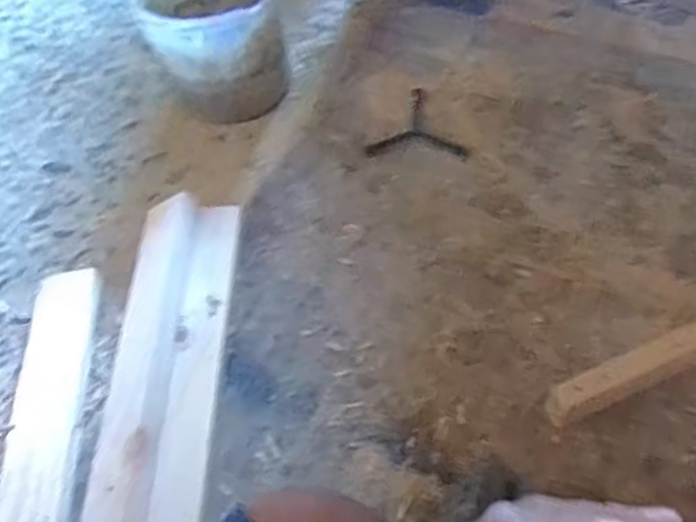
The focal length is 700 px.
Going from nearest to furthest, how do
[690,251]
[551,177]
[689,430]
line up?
[689,430] → [690,251] → [551,177]

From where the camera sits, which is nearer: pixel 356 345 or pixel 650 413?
pixel 650 413

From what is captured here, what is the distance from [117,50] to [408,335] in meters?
0.690

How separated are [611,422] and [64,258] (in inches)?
26.69

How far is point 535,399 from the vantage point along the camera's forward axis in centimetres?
71.0

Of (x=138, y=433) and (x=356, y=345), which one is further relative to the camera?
(x=356, y=345)

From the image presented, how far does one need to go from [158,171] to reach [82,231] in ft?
0.418

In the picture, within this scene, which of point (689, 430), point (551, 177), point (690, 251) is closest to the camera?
point (689, 430)

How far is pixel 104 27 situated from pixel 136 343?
2.084 feet

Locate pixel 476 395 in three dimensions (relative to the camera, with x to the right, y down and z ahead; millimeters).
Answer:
(134, 141, 722)

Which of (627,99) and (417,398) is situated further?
(627,99)

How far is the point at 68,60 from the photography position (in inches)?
44.31

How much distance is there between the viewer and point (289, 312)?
0.800m

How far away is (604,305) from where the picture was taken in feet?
2.501

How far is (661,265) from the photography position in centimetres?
77.6

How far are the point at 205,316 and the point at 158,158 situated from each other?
0.303 metres

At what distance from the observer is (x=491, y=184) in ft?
2.841

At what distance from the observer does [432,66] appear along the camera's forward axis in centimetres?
99.1

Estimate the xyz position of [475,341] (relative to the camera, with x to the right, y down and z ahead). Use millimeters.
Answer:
(139, 88, 754)

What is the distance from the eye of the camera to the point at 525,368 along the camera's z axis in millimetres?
729

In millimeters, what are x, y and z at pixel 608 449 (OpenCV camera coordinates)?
(262, 190, 689)

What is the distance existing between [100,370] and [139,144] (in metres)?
0.353

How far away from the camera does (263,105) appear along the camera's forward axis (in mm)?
998
